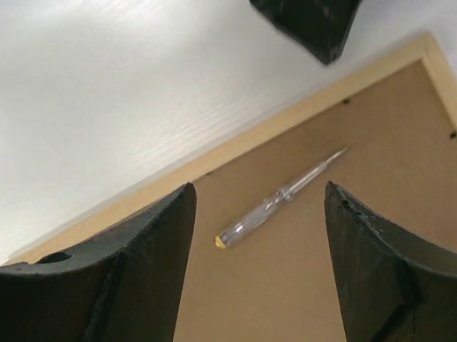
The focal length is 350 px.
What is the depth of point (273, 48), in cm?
27.6
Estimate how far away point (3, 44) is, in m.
0.288
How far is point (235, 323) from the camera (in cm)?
29.9
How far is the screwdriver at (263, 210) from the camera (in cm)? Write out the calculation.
True size ≈ 13.4 cm
Endpoints: (217, 246), (345, 148)
Apparent size = √((345 - 217)² + (246 - 148)²) = 161 px
Distance from the camera = focal length × true size / apparent size = 350 × 13.4 / 161 = 29.1 cm
